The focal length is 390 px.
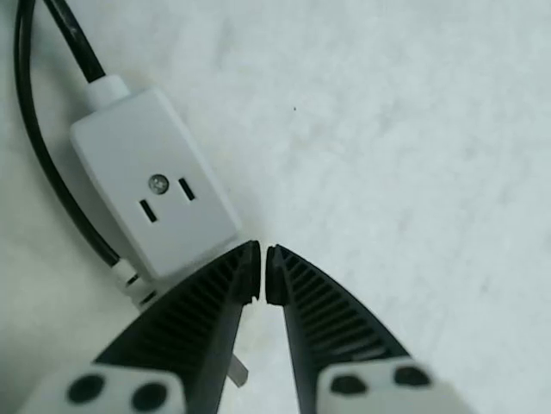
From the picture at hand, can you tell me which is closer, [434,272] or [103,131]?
[103,131]

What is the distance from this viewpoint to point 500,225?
0.15 meters

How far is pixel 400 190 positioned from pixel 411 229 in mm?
15

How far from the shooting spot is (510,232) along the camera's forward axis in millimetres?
151

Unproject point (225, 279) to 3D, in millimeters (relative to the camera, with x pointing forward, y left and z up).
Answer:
(109, 16, -20)

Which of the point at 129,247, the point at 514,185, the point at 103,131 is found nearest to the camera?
the point at 103,131

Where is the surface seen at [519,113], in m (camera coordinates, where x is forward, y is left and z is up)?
(0.150, -0.090, 0.036)

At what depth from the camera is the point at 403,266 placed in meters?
0.14

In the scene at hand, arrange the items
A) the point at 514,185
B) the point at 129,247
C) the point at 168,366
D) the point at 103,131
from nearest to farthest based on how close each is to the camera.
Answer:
the point at 168,366 → the point at 103,131 → the point at 129,247 → the point at 514,185

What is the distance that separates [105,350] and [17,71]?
89 mm

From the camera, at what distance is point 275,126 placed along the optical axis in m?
0.13

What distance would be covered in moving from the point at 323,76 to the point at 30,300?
0.396 feet

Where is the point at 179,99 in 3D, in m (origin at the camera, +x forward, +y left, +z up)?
(0.128, 0.034, 0.035)

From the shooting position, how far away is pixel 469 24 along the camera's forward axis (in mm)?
145

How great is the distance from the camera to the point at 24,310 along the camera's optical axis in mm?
122

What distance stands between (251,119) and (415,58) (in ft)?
0.21

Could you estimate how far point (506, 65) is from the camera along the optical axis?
148 mm

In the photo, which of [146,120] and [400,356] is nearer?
[400,356]

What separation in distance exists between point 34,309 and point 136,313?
0.03 metres

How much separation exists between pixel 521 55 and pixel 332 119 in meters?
0.08

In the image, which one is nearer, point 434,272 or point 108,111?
point 108,111

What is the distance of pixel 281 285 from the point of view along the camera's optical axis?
0.375 ft

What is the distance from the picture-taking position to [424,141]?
14.3cm
